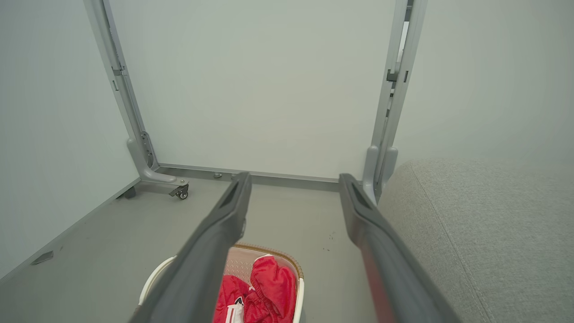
### Which is closest to the camera between the surface at <154, 64> and the surface at <353, 191>?
surface at <353, 191>

### Where along the depth axis is the surface at <464, 33>, counting from the camera? (Unit: m)
0.603

### Which is further into the scene, the surface at <435, 92> or the surface at <217, 167>?
surface at <217, 167>

### Let me check the distance from the surface at <464, 33> to the surface at <217, 167>. (Unit: m)
0.974

### For the surface at <283, 183> and the surface at <490, 15>, how much farther from the camera is the first? (Unit: m)
0.432

